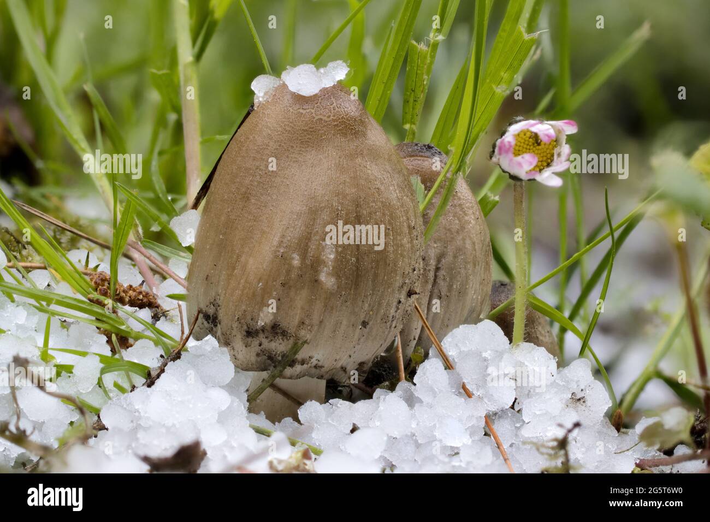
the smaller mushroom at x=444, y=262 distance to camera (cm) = 20.4
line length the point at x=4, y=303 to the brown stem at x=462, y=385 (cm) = 9.3
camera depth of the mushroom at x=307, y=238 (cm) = 18.0
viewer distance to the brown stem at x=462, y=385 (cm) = 19.6
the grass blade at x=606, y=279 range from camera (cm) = 20.2
